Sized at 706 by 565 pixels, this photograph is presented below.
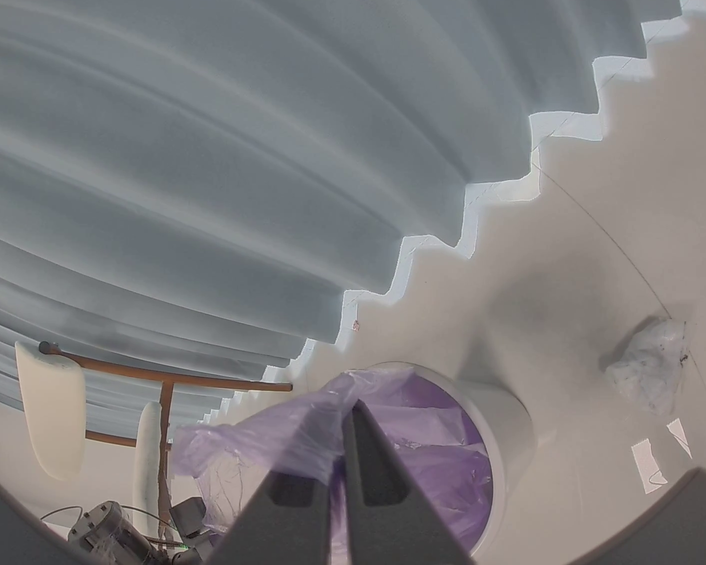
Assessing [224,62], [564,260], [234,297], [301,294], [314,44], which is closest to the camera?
[224,62]

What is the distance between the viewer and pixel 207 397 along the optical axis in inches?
43.63

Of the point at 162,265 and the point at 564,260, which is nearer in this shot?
the point at 564,260

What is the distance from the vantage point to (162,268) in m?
0.42

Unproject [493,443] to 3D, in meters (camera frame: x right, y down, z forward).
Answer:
(0.110, 0.125, 0.169)

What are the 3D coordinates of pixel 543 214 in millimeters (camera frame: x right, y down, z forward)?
(322, -112, 371)

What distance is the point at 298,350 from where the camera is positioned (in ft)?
2.61

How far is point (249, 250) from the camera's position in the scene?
0.52 meters

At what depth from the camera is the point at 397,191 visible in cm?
36.3

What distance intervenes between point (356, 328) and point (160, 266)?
46.4 centimetres

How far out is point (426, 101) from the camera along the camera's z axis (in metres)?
0.31

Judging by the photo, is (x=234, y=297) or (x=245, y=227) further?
(x=234, y=297)

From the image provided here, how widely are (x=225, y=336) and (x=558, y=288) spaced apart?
73.9 cm

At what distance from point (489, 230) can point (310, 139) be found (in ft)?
1.16

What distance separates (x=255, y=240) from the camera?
0.41 m

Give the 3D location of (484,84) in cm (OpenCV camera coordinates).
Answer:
(16.7, -24.5, 25.3)

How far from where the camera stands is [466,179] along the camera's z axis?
45.9cm

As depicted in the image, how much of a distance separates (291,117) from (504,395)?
1.516 ft

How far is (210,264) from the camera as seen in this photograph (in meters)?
0.48

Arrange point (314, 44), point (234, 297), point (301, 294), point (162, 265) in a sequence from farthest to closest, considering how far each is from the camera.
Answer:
point (301, 294) → point (234, 297) → point (162, 265) → point (314, 44)

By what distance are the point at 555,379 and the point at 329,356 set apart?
1.756 feet

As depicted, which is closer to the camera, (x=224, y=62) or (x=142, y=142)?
(x=224, y=62)

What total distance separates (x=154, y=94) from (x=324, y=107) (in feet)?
0.83
